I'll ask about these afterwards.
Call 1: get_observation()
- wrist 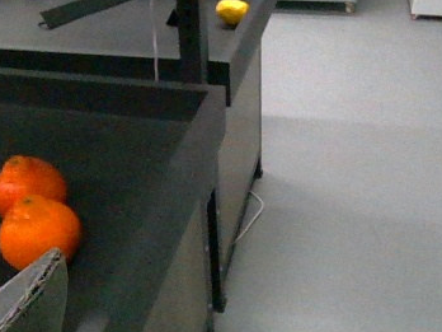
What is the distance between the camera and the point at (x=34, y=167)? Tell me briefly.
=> The depth is 722 millimetres.
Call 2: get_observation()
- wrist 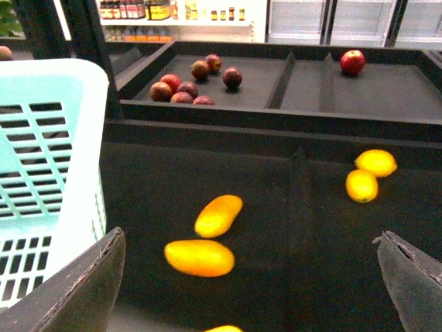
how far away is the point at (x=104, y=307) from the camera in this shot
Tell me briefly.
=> Approximately 86 millimetres.
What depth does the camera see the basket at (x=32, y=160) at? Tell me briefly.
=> Its depth is about 331 millimetres.
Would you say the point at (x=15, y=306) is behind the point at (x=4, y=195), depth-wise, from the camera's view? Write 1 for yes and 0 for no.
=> 0
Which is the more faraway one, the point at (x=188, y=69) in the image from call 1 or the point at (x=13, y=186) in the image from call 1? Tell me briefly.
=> The point at (x=188, y=69) in the image from call 1, it's more distant.
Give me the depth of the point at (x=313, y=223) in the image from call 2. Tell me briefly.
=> 616 millimetres.
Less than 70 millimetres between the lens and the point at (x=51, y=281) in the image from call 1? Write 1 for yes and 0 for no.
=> 0
